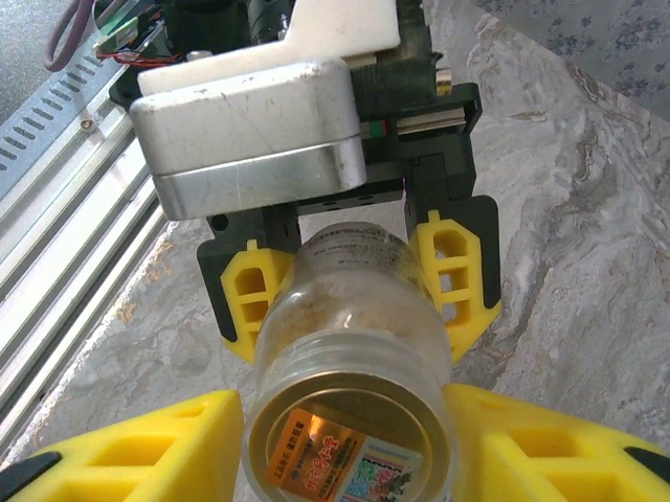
nearest to cam (the spot at 395,372|the spot at 597,120) = the spot at 395,372
nearest to cam (the spot at 430,78|the spot at 219,318) = the spot at 430,78
nearest to cam (the spot at 49,73|the spot at 504,457) = the spot at 504,457
the spot at 523,245 observed depth = 16.2 inches
distance from the spot at 523,245 to the spot at 504,457 = 15.3 inches
3D distance between the spot at 49,73 and the spot at 395,372 = 16.4 inches
point-to-point distance the spot at 219,318–the spot at 597,120 = 20.7 inches
